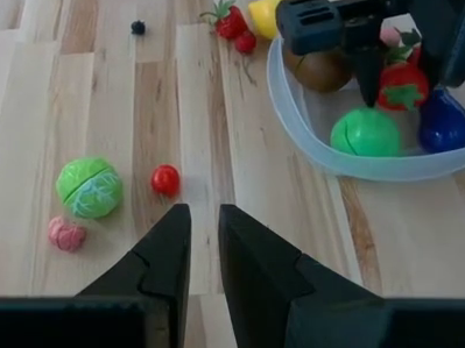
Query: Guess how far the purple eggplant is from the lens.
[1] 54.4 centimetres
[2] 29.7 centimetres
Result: [2]
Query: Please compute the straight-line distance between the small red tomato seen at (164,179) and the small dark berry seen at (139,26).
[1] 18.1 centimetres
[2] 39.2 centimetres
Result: [1]
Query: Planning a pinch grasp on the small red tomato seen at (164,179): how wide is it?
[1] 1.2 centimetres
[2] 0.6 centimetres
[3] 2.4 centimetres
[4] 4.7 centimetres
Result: [3]
